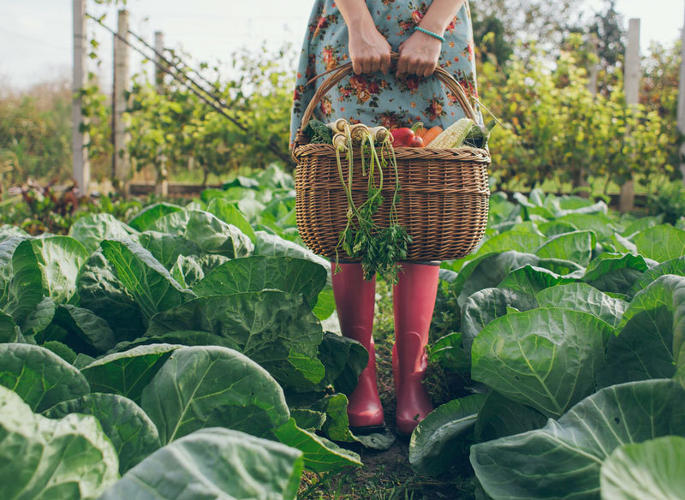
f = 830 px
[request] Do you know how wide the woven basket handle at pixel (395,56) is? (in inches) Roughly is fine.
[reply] 14 in
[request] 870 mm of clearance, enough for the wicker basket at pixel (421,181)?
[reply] yes
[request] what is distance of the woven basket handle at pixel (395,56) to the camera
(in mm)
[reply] 1945 mm
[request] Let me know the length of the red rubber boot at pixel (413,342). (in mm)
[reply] 415 mm
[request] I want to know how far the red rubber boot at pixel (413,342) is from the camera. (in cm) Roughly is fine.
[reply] 203 cm
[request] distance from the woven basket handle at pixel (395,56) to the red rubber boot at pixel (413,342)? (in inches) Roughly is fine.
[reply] 27 in
